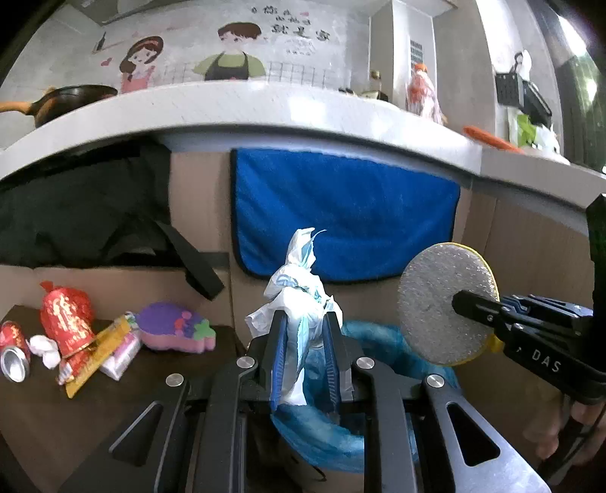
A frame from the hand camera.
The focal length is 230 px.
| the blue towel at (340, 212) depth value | 288 millimeters |
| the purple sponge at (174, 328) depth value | 255 millimeters |
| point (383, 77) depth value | 600 millimeters |
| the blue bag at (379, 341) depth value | 343 millimeters |
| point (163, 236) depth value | 235 millimeters |
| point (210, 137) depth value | 235 millimeters |
